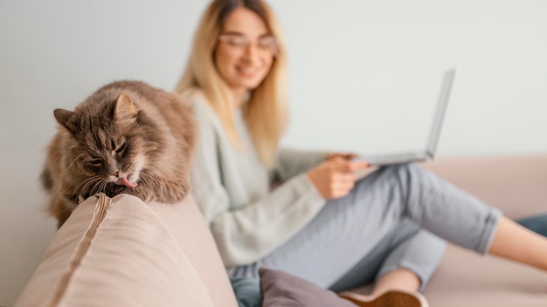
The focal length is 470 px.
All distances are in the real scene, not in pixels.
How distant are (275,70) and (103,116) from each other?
824 millimetres

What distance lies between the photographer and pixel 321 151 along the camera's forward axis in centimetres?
175

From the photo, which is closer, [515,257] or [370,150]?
[515,257]

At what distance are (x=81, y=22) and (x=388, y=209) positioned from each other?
1.09 metres

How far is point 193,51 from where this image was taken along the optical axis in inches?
58.1

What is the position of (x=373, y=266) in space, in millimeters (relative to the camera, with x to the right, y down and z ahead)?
(323, 365, 1527)

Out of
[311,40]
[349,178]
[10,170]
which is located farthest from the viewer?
[311,40]

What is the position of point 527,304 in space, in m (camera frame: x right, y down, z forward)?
(0.65, 0.39, 1.21)

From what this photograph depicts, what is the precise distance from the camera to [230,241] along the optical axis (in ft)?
4.16

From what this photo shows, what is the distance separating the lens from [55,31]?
4.58 ft

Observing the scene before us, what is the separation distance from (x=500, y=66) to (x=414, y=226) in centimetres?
89

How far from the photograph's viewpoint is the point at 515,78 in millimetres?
2047

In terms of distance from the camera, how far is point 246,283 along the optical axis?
3.80ft

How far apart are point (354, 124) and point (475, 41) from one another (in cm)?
62

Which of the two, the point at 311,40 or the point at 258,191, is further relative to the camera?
the point at 311,40

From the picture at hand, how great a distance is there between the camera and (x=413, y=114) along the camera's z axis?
2104 millimetres

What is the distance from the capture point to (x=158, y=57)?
1.63 meters

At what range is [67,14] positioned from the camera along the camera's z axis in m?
1.43

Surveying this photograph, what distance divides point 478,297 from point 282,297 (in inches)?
26.5

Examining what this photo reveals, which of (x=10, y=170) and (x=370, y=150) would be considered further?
(x=370, y=150)

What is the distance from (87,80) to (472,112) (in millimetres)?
1589

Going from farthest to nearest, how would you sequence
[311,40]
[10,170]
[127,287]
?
[311,40] → [10,170] → [127,287]

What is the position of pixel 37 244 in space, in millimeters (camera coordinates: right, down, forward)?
(-532, 206, 1065)
